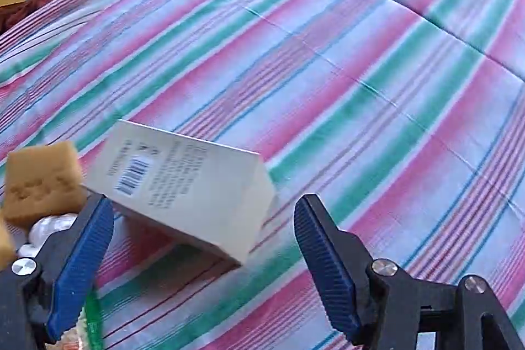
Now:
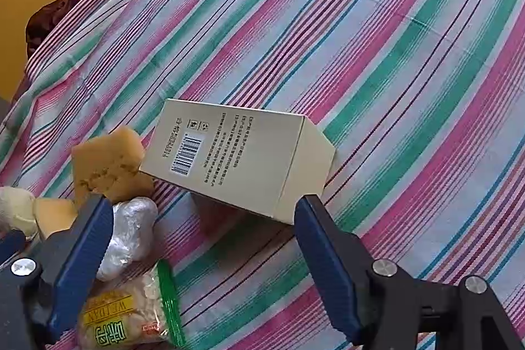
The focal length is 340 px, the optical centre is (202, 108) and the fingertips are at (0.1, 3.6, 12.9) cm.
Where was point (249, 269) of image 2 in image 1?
[178, 300]
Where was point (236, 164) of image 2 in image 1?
[184, 192]
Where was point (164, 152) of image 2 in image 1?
[109, 170]
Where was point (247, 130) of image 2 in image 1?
[199, 160]
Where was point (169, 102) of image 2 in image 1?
[121, 123]
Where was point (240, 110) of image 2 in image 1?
[194, 141]
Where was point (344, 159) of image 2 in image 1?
[284, 203]
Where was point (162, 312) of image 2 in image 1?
[85, 332]
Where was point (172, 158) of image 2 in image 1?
[117, 177]
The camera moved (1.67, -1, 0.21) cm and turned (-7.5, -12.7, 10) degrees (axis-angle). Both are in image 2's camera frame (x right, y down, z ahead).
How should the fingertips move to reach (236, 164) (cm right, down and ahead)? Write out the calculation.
In image 1: (184, 192)
Lens distortion: small
Corrected for the turn = (184, 192) rotated by (7.5, 12.7, -10) degrees = (270, 142)
Shift in x = 270 - 236 = 34 px
Pixels from centre = 270 - 202 = 68 px
Depth = (focal length * move right - pixels from centre * move ahead) / shift = (340 * 1.67 - 68 * 0.21) / 34 = (567.8 - 14.28) / 34 = 553.52 / 34 = 16.3 cm
Right of the camera = (x - centre x) * depth / focal length = (236 - 202) * 16.3 / 340 = 1.6 cm
Down from the camera = (y - centre y) * depth / focal length = (164 - 108) * 16.3 / 340 = 2.7 cm
From the fingertips = (right, down, depth) - fingertips = (1.6, 2.7, 16.3) - (0.1, 3.6, 12.9) = (1.5, -0.9, 3.4) cm
Is that point where the fingertips would close? no
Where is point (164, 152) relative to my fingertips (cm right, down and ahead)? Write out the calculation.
In image 1: (109, 170)
Lens distortion: too large to triangulate
Depth: about 19.7 cm
Right of the camera = (x - centre x) * depth / focal length = (164 - 202) * 19.7 / 340 = -2.2 cm
Down from the camera = (y - centre y) * depth / focal length = (152 - 108) * 19.7 / 340 = 2.5 cm
From the fingertips = (right, down, depth) - fingertips = (-2.2, 2.5, 19.7) - (0.1, 3.6, 12.9) = (-2.3, -1.1, 6.8) cm
Is that point where the fingertips would close? no
